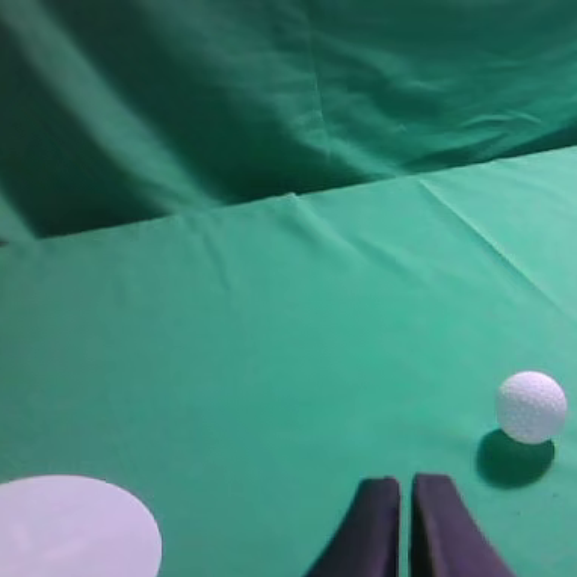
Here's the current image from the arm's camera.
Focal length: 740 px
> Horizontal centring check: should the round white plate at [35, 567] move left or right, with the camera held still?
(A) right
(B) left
A
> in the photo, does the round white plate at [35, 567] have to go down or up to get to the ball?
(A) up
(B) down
A
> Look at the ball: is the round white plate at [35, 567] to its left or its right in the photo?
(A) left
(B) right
A
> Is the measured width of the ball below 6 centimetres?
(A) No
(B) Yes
B
